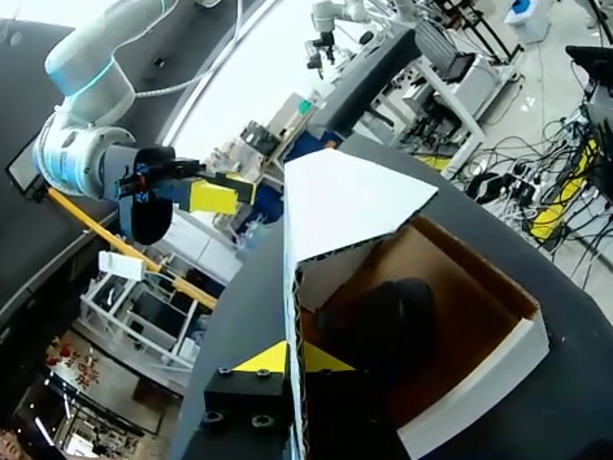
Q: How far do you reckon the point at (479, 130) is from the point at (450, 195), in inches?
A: Approximately 58.7 inches.
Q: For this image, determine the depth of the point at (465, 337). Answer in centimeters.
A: It's roughly 12.7 centimeters from the lens.
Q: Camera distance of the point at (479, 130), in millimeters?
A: Roughly 1279 millimeters.
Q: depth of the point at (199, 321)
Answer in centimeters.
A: Somewhere near 322.9 centimeters.
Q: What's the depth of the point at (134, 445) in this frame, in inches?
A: 98.7 inches or so.
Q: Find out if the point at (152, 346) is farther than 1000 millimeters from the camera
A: Yes.
